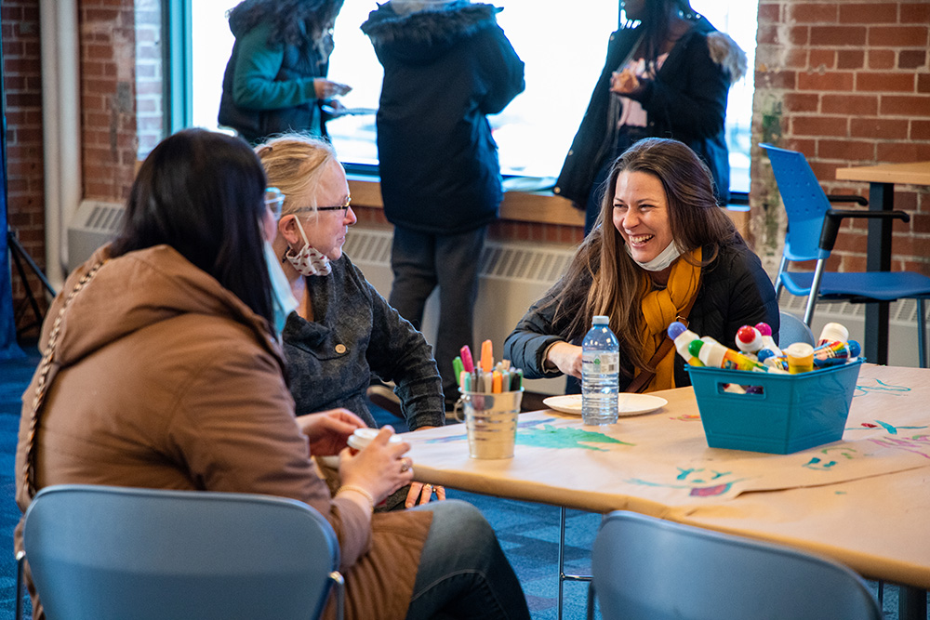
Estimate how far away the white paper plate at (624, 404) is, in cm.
369.4
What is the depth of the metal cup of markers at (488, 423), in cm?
333.1
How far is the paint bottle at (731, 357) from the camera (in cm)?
337.5
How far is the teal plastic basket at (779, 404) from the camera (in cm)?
337.4
